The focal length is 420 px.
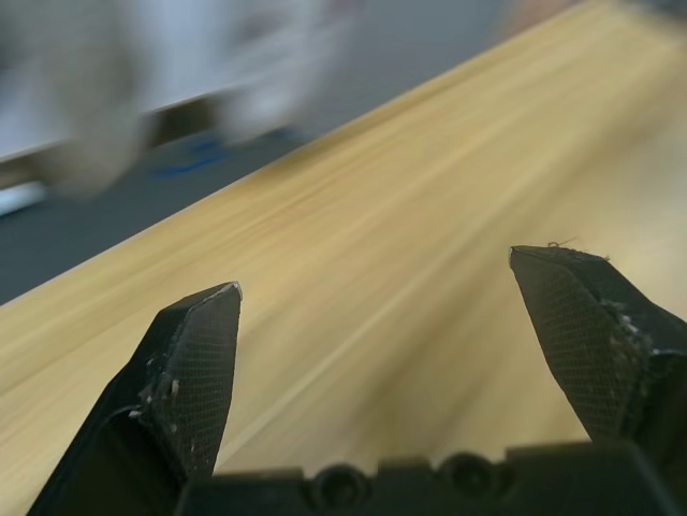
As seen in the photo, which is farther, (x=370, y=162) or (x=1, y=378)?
(x=370, y=162)

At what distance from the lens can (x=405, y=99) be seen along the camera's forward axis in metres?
0.257

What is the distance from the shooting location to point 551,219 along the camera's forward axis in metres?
0.235

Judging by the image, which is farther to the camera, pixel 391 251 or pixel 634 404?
pixel 391 251

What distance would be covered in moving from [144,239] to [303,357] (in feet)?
0.261

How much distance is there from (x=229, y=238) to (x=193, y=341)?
10.9 centimetres

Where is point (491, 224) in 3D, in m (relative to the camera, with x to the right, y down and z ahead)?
(0.076, -0.018, 0.223)

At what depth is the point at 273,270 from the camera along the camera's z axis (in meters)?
0.177

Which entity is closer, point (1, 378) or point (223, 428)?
point (223, 428)

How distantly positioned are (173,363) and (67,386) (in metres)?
0.091

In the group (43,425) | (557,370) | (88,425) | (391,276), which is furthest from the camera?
(391,276)

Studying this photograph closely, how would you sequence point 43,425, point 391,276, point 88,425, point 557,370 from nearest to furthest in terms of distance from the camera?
1. point 88,425
2. point 557,370
3. point 43,425
4. point 391,276

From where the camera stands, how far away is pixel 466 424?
16.1cm

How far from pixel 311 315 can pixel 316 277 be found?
1.7 centimetres

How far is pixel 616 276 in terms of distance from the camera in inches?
2.95

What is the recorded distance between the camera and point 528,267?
99mm

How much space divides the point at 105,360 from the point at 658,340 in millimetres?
149

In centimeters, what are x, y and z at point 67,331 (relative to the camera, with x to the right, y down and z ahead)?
(-9.4, 2.5, 14.2)

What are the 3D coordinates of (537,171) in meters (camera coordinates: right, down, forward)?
(0.115, -0.051, 0.253)

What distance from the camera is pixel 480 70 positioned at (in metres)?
0.297

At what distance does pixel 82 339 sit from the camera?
0.141 m

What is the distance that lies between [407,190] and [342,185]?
0.113 ft

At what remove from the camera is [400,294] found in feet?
0.612
